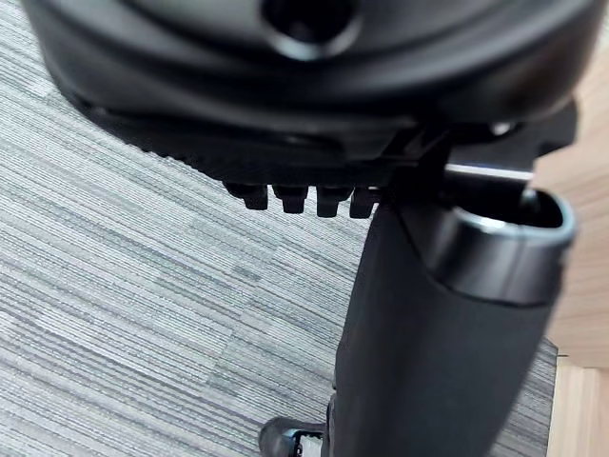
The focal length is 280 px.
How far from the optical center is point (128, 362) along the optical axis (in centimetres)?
40.8

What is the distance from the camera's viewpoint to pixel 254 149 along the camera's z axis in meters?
0.054

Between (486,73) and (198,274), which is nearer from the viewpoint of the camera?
(486,73)

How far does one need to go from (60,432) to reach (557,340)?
788 millimetres

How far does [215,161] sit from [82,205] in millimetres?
524

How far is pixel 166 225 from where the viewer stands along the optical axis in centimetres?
47.3

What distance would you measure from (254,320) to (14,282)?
344 millimetres

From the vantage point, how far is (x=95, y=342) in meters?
0.405

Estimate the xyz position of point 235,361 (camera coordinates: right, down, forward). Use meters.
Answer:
(-0.127, 0.180, 0.442)

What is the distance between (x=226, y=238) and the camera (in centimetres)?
49.0

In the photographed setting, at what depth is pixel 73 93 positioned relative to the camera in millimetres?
46

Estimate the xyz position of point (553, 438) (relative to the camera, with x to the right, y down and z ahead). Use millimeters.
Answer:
(431, 352, 511)

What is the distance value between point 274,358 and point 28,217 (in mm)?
435

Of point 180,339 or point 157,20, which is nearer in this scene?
point 157,20

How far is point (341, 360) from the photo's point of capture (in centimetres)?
7.6

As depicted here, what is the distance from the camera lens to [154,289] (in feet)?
1.451

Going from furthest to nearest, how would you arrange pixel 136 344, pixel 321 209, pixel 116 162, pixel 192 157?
pixel 116 162 → pixel 136 344 → pixel 321 209 → pixel 192 157

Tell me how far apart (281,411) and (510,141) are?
19.00 inches

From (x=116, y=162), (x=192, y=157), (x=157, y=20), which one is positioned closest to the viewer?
(x=157, y=20)

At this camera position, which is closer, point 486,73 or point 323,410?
point 486,73

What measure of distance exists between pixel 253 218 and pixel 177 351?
243 millimetres

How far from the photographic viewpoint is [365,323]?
6.2 cm

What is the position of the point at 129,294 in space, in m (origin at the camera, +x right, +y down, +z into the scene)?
(-0.285, 0.075, 0.432)
